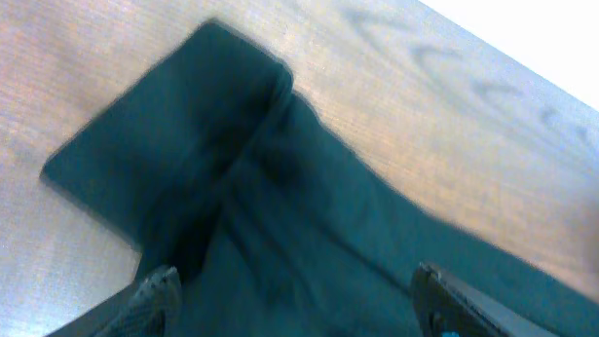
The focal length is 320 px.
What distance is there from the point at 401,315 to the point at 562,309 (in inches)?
9.07

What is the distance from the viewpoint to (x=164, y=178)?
214 millimetres

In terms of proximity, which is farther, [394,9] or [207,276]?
[394,9]

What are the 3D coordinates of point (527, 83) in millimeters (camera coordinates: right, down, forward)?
(342, -128, 472)

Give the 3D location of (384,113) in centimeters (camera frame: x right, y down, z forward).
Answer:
(8.6, -5.6, 32.3)

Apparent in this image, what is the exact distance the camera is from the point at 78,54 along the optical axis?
0.702 feet

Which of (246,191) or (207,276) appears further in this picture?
(246,191)

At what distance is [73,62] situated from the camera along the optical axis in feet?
0.692

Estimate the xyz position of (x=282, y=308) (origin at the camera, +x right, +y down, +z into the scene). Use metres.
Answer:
(-0.012, 0.099, 0.222)

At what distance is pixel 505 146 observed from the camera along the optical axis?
15.67 inches

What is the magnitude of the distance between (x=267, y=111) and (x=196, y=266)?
0.132 m

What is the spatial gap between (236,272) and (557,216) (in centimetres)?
41.8

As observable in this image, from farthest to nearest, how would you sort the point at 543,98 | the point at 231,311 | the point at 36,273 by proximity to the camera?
the point at 543,98
the point at 231,311
the point at 36,273

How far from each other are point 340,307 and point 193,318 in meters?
0.107

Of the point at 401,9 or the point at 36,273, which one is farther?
the point at 401,9

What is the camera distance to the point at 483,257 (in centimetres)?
31.7

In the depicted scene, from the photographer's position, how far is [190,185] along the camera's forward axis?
0.220 meters

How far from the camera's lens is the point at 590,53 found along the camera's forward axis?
1.539ft

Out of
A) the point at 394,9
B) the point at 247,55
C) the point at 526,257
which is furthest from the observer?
the point at 394,9

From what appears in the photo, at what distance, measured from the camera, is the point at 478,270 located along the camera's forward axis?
30.8 cm

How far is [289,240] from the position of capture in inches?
9.43

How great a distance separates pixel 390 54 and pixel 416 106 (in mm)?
67

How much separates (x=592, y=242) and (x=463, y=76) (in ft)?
0.925
